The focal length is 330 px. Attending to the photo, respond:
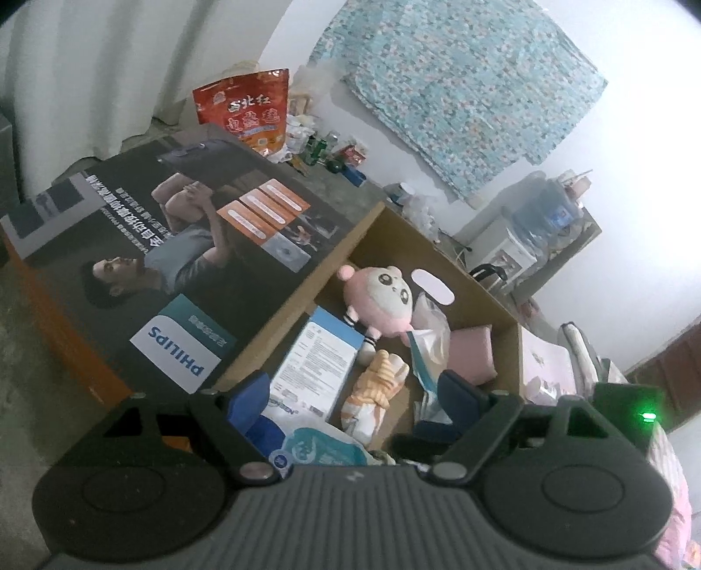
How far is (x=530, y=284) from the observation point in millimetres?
1845

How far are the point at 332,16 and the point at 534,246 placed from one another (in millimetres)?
1674

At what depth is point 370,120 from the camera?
1.598 metres

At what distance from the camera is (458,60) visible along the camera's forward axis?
1.277 m

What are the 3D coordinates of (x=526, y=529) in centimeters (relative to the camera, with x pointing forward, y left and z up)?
(3.9, -2.9, -3.9)

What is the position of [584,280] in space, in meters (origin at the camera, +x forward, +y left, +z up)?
(1.818, -1.552, 0.099)

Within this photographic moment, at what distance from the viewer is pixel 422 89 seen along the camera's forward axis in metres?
1.418

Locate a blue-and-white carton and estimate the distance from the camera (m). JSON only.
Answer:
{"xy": [315, 363], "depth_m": 0.334}

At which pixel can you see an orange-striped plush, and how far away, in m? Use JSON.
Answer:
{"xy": [376, 386], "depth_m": 0.340}

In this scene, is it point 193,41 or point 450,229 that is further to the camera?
point 450,229

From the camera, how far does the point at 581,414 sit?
0.237 feet

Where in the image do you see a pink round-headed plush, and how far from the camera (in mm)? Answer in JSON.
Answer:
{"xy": [385, 302], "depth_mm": 393}

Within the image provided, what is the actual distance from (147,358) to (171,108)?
4.305 feet

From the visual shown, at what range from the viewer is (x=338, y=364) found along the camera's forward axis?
34.9 cm

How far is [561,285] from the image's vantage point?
6.178 feet

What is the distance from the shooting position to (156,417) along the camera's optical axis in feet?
0.241

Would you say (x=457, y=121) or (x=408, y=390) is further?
(x=457, y=121)

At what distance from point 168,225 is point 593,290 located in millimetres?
2405

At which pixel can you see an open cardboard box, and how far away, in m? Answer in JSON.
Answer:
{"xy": [385, 227], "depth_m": 0.459}

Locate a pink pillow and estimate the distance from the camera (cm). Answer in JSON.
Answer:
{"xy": [474, 356], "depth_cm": 43.1}

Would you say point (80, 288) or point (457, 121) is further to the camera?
point (457, 121)

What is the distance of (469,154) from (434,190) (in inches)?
11.85
